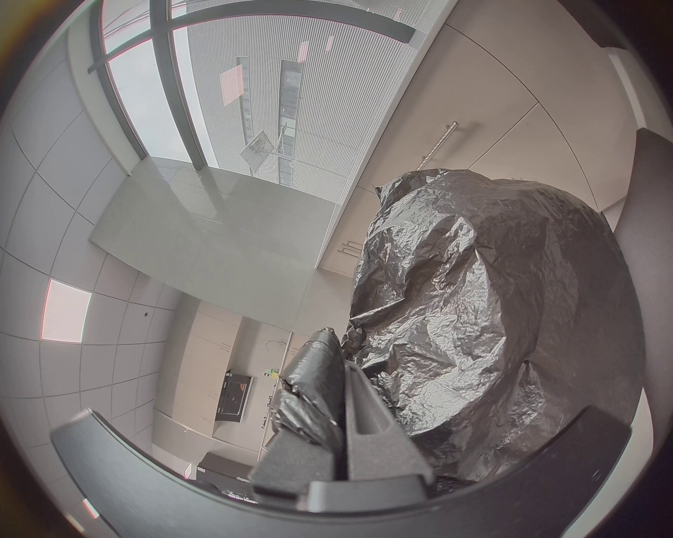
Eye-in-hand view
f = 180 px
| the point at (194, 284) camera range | 3.1 ft |
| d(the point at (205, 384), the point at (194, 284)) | 6.2 ft |
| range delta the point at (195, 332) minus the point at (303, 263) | 2.7 ft |
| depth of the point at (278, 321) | 3.4 ft |
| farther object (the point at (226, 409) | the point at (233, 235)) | the point at (226, 409) |
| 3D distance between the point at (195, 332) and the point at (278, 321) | 6.3 ft |
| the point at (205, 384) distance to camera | 6.0 ft |
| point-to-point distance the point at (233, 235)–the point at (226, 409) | 8.0 ft |
